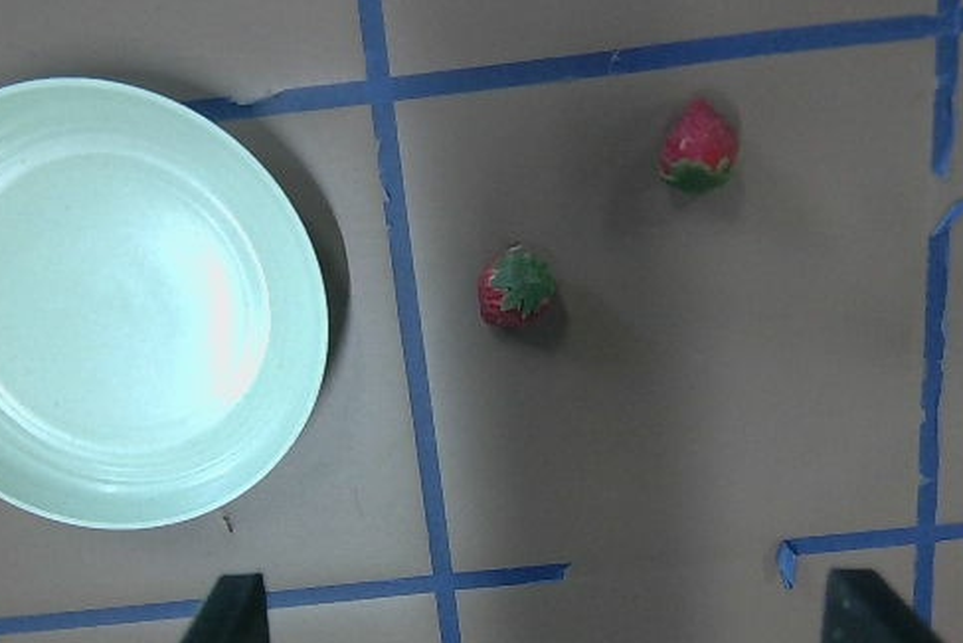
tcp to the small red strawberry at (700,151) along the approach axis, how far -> 23.3 cm
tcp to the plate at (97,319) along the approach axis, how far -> 25.7 cm
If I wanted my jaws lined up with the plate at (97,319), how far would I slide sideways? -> left by 18.6 cm
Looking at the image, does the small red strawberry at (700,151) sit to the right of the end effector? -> yes
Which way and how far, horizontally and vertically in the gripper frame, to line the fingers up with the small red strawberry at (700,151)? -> right by 7.3 cm, then up by 8.0 cm
